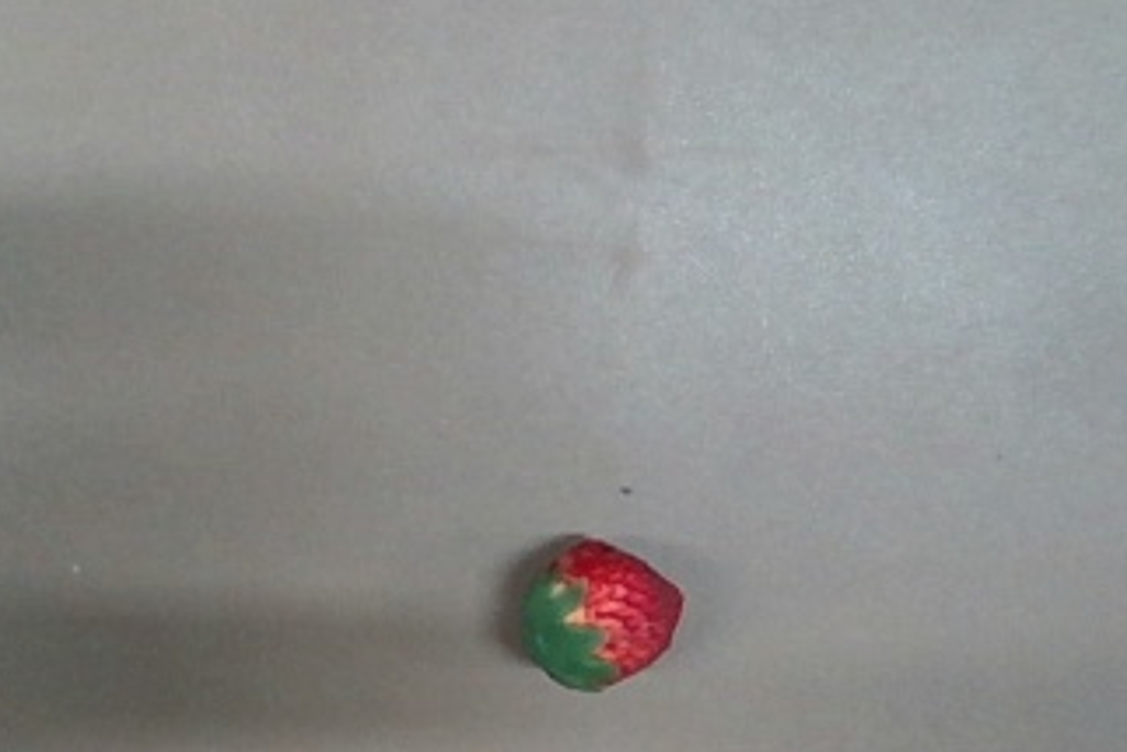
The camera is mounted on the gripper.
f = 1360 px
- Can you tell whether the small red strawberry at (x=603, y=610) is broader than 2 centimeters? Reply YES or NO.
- YES
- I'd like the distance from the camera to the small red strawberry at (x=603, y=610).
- 11.4 inches
